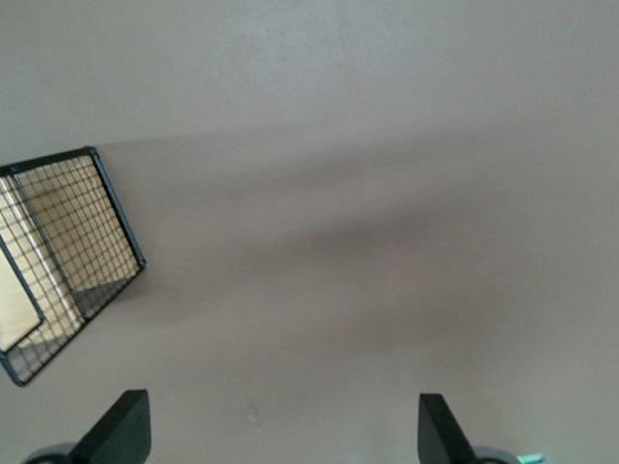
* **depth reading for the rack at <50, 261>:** 42 centimetres
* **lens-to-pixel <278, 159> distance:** 53 centimetres
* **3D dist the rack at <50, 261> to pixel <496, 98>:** 48 centimetres
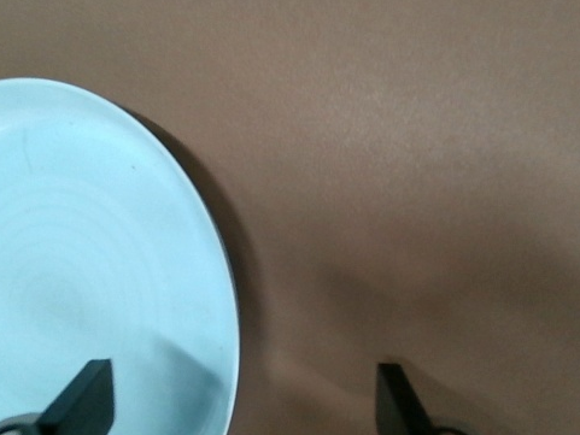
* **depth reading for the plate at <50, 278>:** 19 centimetres
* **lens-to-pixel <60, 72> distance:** 18 centimetres
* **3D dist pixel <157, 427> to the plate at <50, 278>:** 7 centimetres
